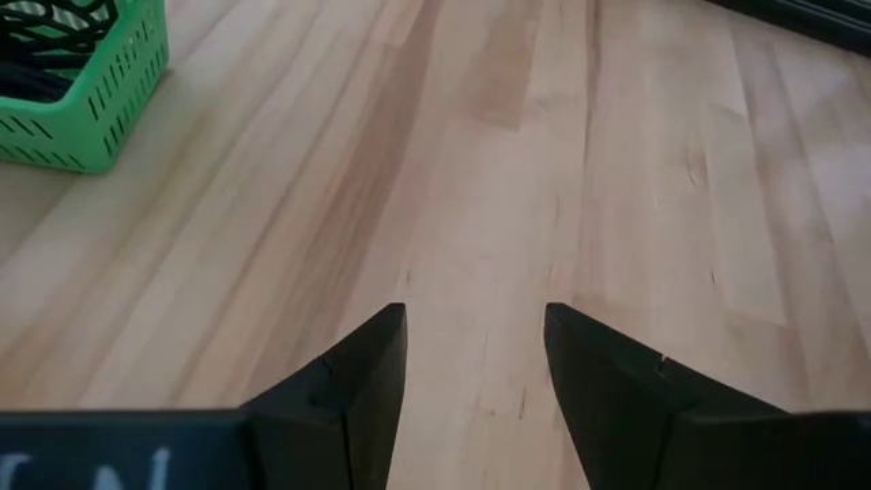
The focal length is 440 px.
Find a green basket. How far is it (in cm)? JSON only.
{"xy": [68, 134], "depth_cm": 17.5}
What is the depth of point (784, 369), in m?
0.24
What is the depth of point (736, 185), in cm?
30.5
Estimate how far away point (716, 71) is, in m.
0.37
